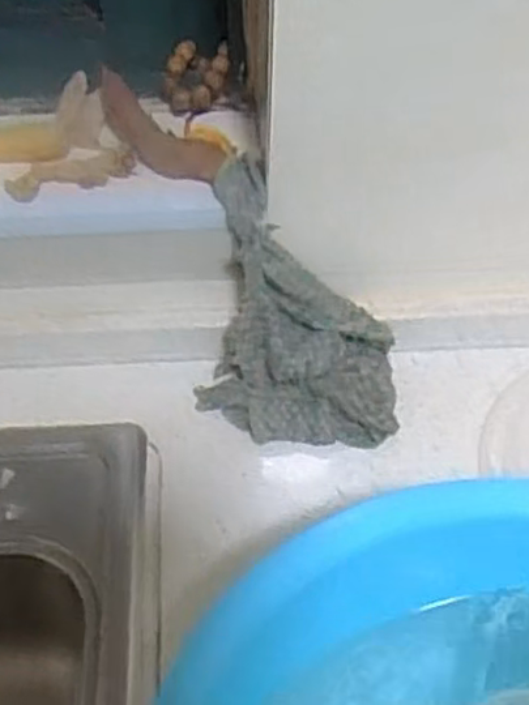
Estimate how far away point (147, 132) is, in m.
0.600
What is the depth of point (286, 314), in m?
0.551
